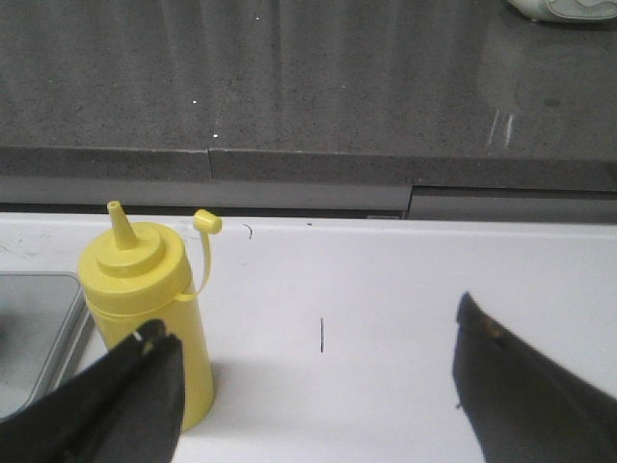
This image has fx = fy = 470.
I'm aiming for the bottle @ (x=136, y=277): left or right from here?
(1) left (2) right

(1)

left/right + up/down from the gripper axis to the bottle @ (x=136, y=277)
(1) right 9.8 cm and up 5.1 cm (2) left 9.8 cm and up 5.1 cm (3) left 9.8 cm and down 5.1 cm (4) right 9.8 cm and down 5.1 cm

(3)

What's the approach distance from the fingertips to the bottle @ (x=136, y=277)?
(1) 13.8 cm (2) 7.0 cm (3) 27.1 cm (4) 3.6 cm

(1)

